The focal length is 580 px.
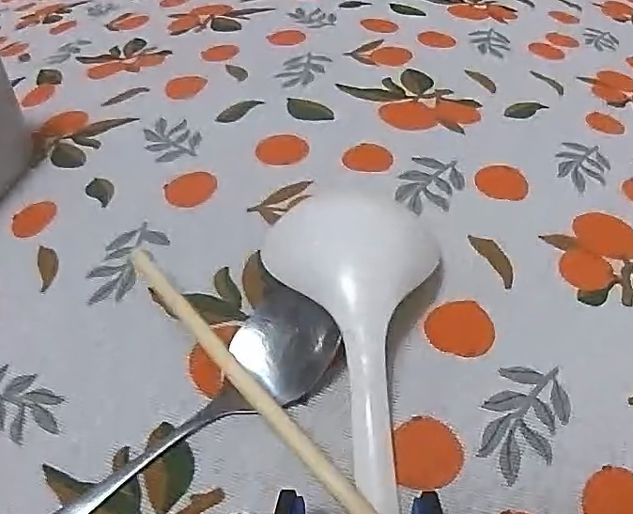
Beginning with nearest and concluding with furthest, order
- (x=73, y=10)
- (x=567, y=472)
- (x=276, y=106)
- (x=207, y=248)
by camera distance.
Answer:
(x=567, y=472) < (x=207, y=248) < (x=276, y=106) < (x=73, y=10)

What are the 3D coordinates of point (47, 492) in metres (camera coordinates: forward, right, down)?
(0.136, -0.075, 0.061)

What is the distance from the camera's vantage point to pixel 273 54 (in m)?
0.296

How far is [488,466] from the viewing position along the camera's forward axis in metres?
0.135

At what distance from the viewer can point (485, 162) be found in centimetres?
22.1

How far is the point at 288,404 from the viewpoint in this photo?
151 mm

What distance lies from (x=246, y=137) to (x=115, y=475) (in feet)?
0.486

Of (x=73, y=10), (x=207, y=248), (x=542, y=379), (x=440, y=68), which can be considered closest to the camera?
(x=542, y=379)

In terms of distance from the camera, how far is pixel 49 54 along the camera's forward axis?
33.6 centimetres

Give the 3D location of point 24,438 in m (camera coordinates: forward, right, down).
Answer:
(0.148, -0.087, 0.049)

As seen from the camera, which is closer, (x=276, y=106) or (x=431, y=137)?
(x=431, y=137)

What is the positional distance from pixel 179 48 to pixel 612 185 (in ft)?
0.777

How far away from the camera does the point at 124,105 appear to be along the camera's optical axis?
0.887 ft

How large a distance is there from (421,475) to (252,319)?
62mm

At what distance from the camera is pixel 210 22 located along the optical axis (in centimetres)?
33.3

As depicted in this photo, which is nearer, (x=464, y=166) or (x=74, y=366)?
(x=74, y=366)

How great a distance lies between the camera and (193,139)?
0.242m

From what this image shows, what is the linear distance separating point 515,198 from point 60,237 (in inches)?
6.71

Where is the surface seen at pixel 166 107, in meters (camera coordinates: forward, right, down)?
(0.263, -0.071, -0.073)

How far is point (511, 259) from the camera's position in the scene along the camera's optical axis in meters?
0.185

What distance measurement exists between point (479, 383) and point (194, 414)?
79 mm

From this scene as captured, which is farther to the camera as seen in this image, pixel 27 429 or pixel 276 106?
pixel 276 106

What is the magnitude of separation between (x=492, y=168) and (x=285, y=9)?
194mm
